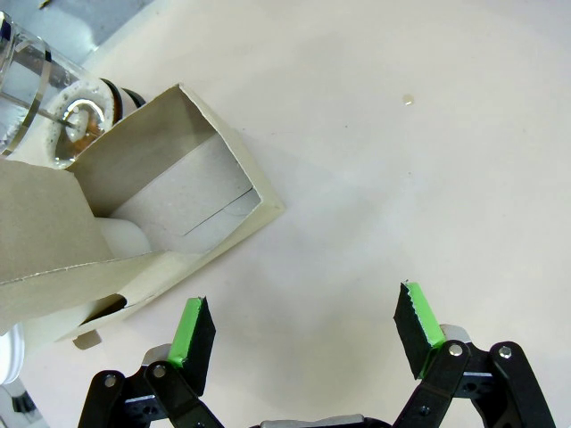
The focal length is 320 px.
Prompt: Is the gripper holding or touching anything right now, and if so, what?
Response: Nothing, it's empty

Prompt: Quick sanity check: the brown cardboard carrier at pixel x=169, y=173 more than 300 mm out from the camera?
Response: Nope

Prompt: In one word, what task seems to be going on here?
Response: Unclear

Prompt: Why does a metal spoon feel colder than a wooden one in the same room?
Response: Metal conducts heat away from your hand faster than wood does.

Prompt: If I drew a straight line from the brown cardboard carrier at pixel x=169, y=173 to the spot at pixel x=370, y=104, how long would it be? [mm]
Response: 169 mm

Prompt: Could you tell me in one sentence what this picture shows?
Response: A two-fingered black gripper with green-edged tips hovers over a pale surface, with an open cardboard box and a clear glass or plastic container off to the left.

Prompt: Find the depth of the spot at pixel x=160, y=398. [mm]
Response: 78 mm

